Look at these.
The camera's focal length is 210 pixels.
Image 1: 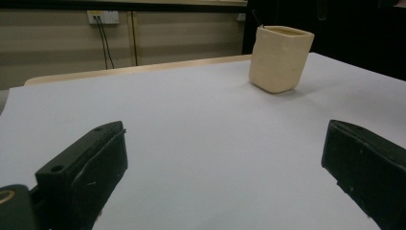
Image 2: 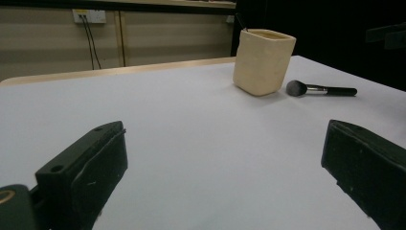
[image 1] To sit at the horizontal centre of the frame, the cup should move left.
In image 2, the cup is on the right.
